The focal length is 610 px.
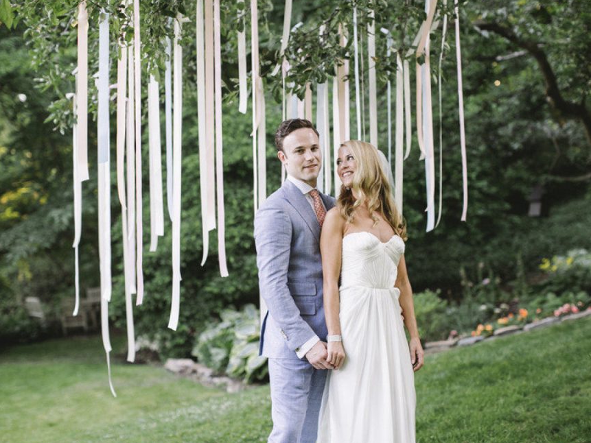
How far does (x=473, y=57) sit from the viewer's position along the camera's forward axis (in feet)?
21.7

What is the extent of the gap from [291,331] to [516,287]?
7.05 meters

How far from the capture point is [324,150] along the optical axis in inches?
120

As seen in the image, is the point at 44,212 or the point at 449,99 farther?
the point at 44,212

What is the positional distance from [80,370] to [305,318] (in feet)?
24.0

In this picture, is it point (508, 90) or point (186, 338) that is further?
point (508, 90)

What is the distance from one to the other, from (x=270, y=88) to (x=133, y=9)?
1091 millimetres

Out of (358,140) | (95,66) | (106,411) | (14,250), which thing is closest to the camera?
(358,140)

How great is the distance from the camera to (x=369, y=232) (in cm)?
238

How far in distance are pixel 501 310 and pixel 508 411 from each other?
13.1 ft

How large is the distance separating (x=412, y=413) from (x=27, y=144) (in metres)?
9.29

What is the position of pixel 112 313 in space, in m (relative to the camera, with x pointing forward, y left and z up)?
(8.46, 2.51, -1.26)

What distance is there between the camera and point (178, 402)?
21.4ft

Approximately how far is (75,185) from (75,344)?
9.59 m

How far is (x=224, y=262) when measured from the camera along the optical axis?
2.49 m

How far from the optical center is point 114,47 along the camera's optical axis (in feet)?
10.9

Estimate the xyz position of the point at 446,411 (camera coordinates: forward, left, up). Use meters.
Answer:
(4.20, -1.04, -1.31)

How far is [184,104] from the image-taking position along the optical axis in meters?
6.48

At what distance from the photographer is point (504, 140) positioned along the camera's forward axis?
9259mm

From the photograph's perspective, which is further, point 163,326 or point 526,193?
point 526,193

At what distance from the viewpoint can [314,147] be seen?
2.42 m

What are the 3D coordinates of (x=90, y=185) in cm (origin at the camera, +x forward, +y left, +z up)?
(969, 322, 56)

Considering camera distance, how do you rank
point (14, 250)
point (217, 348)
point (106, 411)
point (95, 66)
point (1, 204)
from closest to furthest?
1. point (95, 66)
2. point (106, 411)
3. point (217, 348)
4. point (14, 250)
5. point (1, 204)
